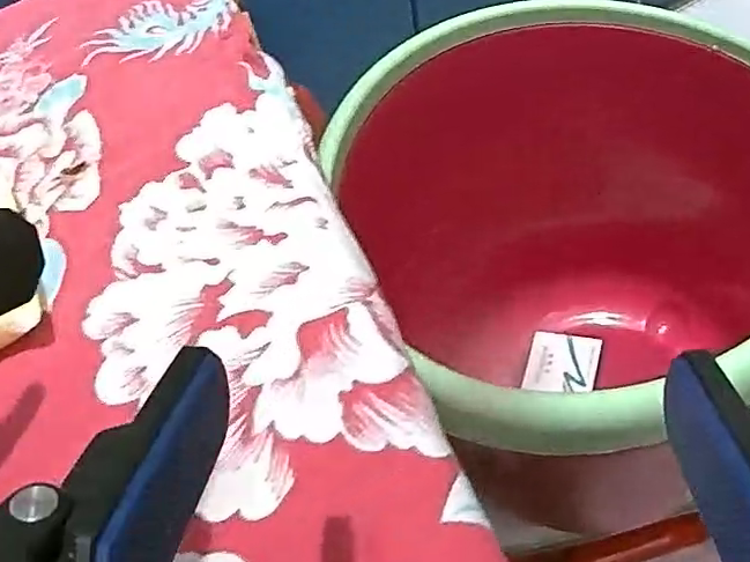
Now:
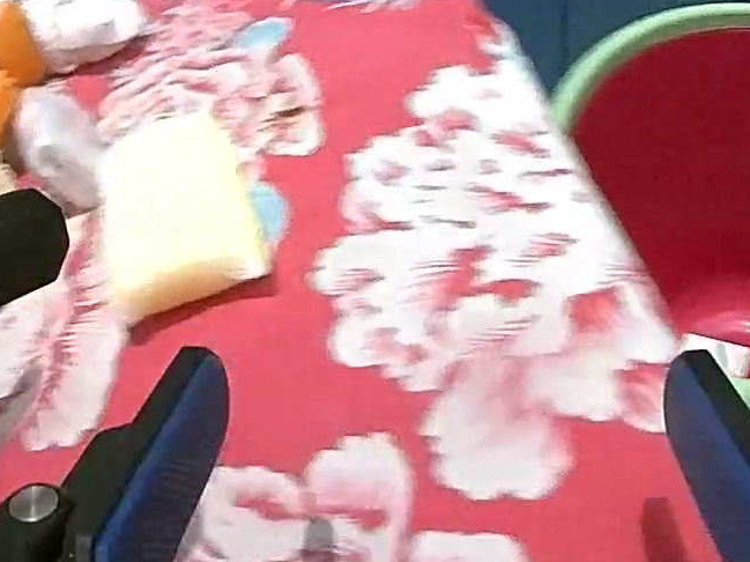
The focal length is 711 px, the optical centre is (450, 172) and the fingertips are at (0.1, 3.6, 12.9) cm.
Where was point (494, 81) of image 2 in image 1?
[254, 117]
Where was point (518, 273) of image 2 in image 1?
[257, 304]
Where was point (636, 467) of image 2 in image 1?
[351, 485]
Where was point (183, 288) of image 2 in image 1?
out of view
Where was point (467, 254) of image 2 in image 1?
[213, 290]
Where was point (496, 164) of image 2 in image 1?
[245, 200]
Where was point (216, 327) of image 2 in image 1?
[6, 378]
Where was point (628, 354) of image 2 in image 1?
[352, 375]
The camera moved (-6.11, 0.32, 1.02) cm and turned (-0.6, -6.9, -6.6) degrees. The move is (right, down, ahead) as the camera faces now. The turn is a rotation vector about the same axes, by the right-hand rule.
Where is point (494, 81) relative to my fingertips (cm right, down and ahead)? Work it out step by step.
In image 1: (254, 117)
Lens distortion: small
Without the rotation = (254, 117) rotated by (0.6, 6.9, 6.6) degrees = (351, 94)
Shift in x = 351 - 494 = -143 px
Pixels from centre = 351 - 450 = -99 px
Depth = (focal length * move right - pixels from centre * move ahead) / shift = (711 * (-6.11) - (-99) * 1.02) / (-143) = (-4344.21 - (-100.98)) / (-143) = -4243.23 / (-143) = 29.7 cm
Right of the camera = (x - centre x) * depth / focal length = (494 - 450) * 29.7 / 711 = 1.8 cm
Down from the camera = (y - centre y) * depth / focal length = (81 - 172) * 29.7 / 711 = -3.8 cm
Offset = (right, down, depth) - fingertips = (1.8, -3.8, 29.7) - (0.1, 3.6, 12.9) = (1.7, -7.4, 16.8) cm
Is that point where the fingertips would close? no
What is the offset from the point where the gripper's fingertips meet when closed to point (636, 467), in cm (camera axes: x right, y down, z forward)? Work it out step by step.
In image 1: (351, 485)
Lens distortion: too large to triangulate
Estimated depth: about 16.7 cm
Right of the camera: about 4.8 cm
Down from the camera: about 7.6 cm
Offset = (right, down, depth) - fingertips = (4.8, 7.6, 16.7) - (0.1, 3.6, 12.9) = (4.7, 4.0, 3.8) cm
Is that point where the fingertips would close? no
